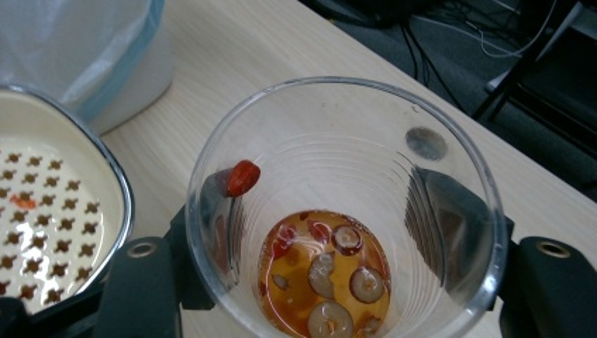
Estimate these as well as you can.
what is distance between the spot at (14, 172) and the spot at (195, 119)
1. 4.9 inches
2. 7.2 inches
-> 2.
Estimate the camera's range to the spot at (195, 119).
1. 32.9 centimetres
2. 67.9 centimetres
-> 1.
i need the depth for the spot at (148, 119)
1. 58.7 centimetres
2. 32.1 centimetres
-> 2.
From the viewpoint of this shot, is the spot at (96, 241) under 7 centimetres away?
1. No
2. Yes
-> 1.
